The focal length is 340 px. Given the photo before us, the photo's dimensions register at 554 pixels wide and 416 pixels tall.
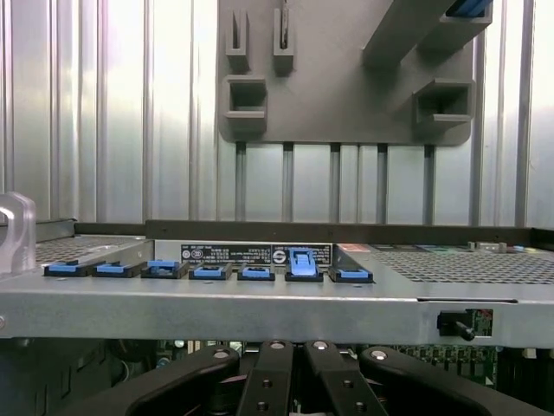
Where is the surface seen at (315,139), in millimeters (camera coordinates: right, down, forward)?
(33, -60, 284)

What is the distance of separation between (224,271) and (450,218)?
0.22m

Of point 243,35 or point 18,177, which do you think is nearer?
point 243,35

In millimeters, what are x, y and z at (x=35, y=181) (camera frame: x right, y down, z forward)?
(-203, -26, 285)

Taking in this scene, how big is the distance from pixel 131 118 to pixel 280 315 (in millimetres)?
238

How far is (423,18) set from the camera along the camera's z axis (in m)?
0.20

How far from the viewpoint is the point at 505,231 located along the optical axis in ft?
0.89

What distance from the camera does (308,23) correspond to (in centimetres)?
28.0

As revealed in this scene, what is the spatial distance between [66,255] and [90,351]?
5.7cm

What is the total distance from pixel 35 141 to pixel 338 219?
0.26 m

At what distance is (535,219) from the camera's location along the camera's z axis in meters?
0.29

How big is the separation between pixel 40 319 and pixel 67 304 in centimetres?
1.1

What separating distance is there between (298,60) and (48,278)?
0.24 metres

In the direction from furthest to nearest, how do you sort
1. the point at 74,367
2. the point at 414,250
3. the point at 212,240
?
the point at 212,240 → the point at 414,250 → the point at 74,367

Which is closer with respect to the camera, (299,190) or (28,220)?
(28,220)

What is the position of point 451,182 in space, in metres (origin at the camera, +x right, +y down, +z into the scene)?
(0.149, -0.025, 0.288)

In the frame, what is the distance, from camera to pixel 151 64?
286 millimetres

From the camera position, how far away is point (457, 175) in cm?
28.8

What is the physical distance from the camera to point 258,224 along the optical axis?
27.4 centimetres

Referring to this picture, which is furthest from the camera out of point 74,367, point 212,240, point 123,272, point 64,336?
point 212,240

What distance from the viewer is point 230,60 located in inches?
10.38

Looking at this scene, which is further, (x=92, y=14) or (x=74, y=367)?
(x=92, y=14)

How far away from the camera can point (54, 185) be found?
0.29 metres
